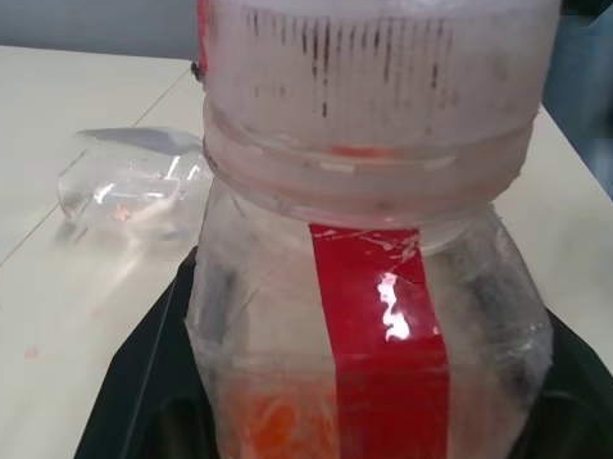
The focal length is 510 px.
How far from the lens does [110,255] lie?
307mm

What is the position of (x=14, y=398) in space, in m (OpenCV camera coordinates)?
(-0.130, 0.076, 0.226)

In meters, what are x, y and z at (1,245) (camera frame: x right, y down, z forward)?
(-0.190, 0.010, 0.311)

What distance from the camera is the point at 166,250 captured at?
313 mm

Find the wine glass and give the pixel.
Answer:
[132,182]

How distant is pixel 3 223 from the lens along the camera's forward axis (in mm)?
329

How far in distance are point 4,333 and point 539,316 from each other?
0.266 meters

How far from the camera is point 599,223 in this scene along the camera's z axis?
36.1cm

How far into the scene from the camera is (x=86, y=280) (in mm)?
290

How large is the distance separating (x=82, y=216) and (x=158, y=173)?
6.1 centimetres

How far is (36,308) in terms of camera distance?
0.886ft

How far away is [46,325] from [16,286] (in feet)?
0.132

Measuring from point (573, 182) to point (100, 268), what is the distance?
362 mm

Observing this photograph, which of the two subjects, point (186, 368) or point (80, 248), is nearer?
point (186, 368)

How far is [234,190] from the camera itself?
6.3cm

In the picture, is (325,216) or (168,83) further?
(168,83)

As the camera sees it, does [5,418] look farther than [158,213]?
No

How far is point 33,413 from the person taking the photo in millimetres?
220
